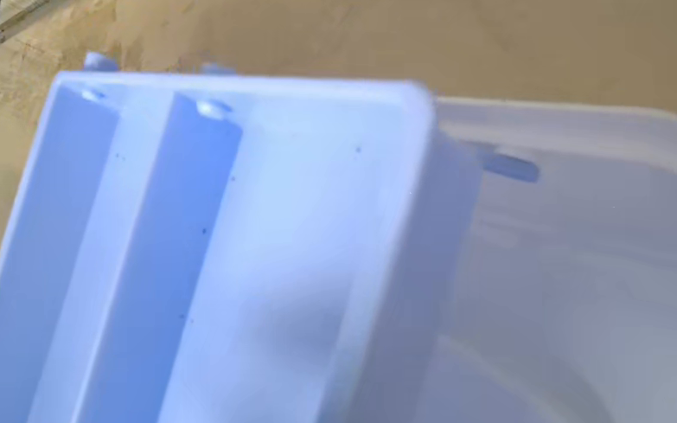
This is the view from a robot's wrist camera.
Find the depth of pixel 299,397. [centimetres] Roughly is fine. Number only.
10
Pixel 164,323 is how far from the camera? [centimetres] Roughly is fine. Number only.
12
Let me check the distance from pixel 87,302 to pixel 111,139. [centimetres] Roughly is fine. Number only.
4
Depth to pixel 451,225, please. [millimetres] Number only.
82
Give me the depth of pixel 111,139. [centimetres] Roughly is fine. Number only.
16
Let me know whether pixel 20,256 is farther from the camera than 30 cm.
Nope.
